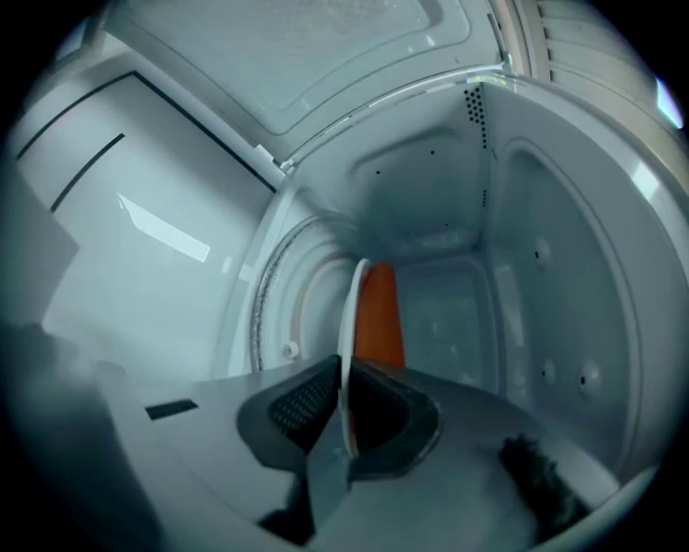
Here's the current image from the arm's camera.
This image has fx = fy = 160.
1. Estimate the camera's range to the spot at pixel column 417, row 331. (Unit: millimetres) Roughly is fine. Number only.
289
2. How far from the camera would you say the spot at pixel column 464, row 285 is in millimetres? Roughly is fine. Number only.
270
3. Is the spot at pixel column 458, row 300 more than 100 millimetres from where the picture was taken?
yes
